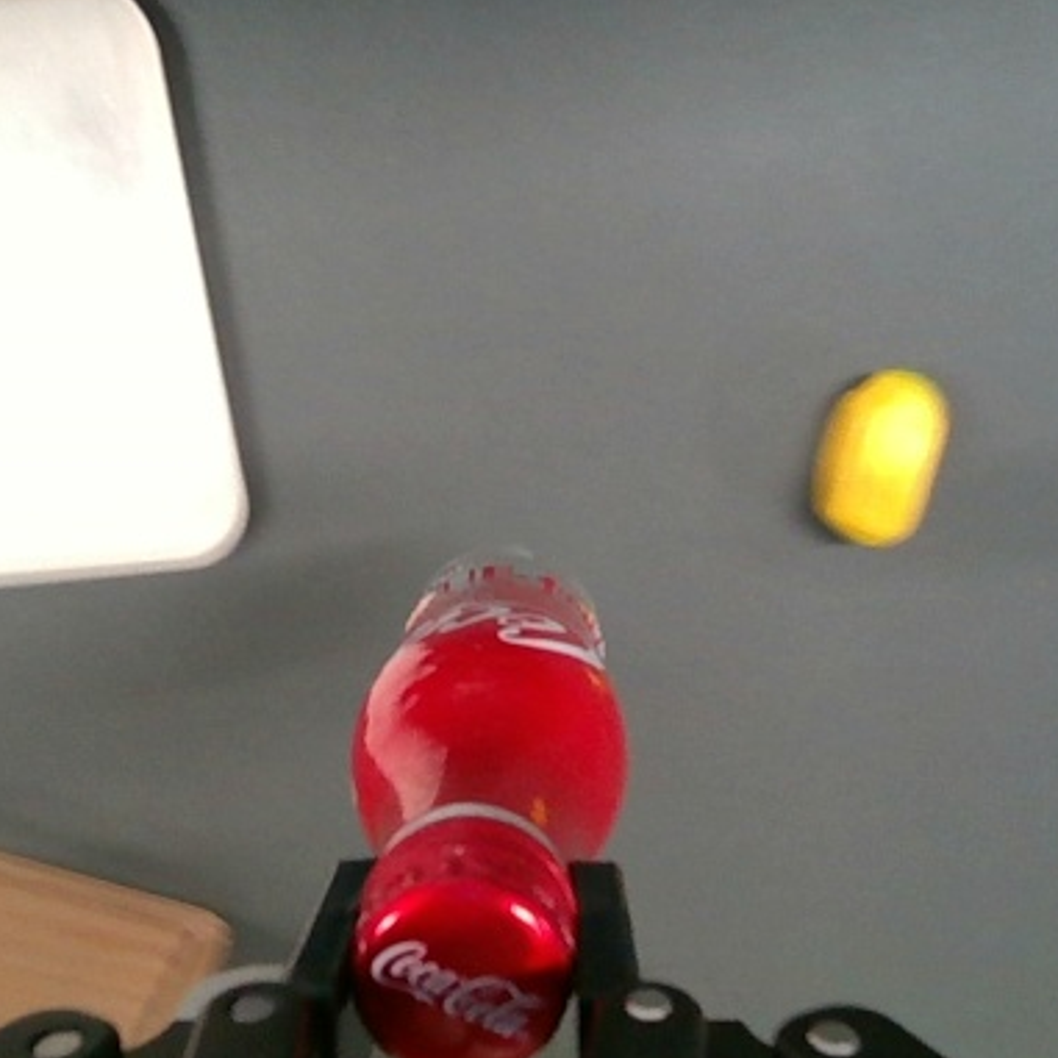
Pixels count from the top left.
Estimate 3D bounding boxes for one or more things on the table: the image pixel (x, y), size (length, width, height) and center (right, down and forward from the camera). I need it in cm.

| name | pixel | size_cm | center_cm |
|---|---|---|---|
| yellow plastic object | [881, 451] | [7.7, 4.9, 4.4] | [16.0, -3.7, 49.8] |

